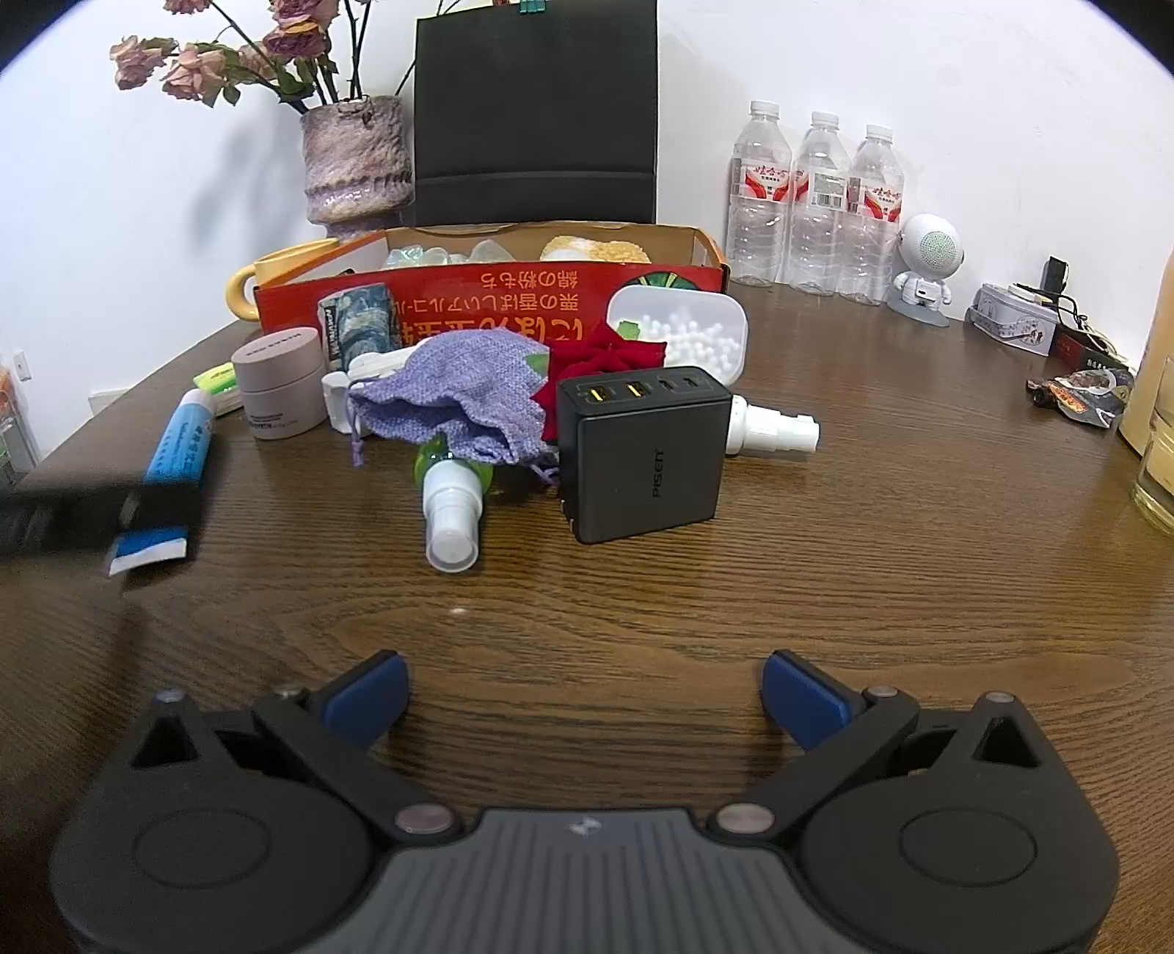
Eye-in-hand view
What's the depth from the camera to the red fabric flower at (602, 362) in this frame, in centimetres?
about 20.8 centimetres
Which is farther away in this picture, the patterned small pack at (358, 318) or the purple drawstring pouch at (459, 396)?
the patterned small pack
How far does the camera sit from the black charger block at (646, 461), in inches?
about 7.3 inches
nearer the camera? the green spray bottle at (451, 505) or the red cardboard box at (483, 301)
the green spray bottle
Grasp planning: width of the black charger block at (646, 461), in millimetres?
about 60 millimetres
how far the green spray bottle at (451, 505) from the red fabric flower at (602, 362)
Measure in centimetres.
about 8.2 centimetres
